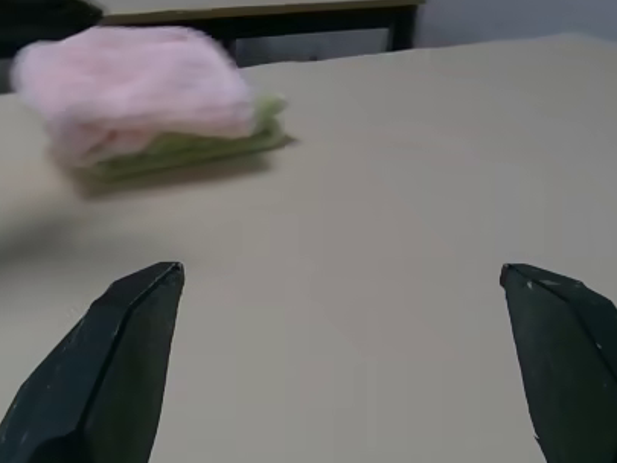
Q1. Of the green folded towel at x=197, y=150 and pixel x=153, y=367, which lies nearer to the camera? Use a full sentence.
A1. Of the two, the green folded towel at x=197, y=150 and pixel x=153, y=367, the one nearest the camera is pixel x=153, y=367.

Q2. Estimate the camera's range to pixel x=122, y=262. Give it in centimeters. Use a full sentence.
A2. Pixel x=122, y=262 has a depth from the camera of 35.0 centimeters.

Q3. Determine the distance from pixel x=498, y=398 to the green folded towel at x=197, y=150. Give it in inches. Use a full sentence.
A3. A string stretched from pixel x=498, y=398 to the green folded towel at x=197, y=150 would measure 12.6 inches.

